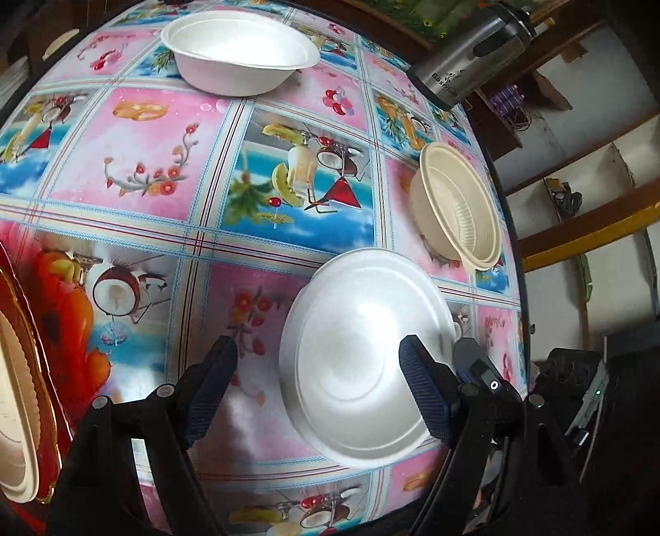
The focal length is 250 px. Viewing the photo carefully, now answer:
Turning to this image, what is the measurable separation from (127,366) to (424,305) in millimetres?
194

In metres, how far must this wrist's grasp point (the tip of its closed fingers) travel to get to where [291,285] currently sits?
0.05

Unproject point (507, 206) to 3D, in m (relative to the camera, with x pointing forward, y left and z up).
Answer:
(0.397, -0.383, 0.128)

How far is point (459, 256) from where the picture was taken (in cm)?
19.7

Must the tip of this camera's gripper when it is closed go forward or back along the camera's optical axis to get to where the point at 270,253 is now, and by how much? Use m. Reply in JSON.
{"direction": "forward", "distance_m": 0.036}

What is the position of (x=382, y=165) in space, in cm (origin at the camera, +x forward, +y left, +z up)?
(24.4, -6.8, 11.0)

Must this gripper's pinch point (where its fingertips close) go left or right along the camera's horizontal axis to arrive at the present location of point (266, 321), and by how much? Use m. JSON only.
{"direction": "left", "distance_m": 0.031}

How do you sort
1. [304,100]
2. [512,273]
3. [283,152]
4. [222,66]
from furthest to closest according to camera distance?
[512,273] → [304,100] → [283,152] → [222,66]

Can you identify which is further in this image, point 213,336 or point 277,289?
point 277,289

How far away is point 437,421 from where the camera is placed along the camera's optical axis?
6.9 centimetres

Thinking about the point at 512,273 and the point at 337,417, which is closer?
the point at 337,417

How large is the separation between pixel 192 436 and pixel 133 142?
195mm

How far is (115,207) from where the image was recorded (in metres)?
0.12

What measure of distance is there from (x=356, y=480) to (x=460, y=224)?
29.9cm

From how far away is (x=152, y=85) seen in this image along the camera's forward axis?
0.496 feet

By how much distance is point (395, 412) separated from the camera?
14.4 cm

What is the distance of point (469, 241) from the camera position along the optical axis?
0.27 meters

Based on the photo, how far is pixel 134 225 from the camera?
0.13 m

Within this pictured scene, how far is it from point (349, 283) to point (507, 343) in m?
0.31

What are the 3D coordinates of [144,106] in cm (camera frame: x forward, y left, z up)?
(14.5, 14.8, 14.0)

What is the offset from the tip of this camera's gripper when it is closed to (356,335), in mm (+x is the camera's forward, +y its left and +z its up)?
(31, -26, -8)

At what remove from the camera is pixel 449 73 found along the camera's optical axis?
321 mm

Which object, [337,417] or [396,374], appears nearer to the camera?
[337,417]

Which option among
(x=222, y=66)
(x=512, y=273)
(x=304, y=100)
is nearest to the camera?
(x=222, y=66)

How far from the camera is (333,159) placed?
0.21 metres

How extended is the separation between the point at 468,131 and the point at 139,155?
24.23 inches

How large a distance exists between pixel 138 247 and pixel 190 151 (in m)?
0.08
